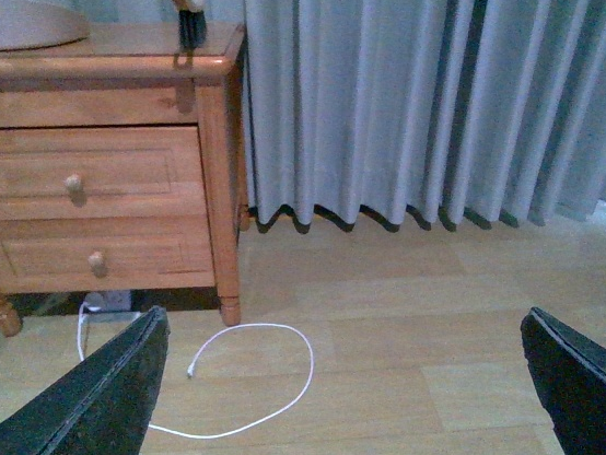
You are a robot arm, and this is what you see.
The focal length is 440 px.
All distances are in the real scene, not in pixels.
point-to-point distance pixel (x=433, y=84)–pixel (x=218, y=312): 68.8 centimeters
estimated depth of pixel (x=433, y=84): 96.7 centimeters
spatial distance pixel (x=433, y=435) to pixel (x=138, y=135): 65.1 centimeters
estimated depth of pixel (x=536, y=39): 88.4 centimeters
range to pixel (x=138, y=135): 64.9 centimeters
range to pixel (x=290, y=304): 95.1 centimeters
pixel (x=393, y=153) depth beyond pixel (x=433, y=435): 37.6 centimeters
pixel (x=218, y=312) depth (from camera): 92.5 centimeters
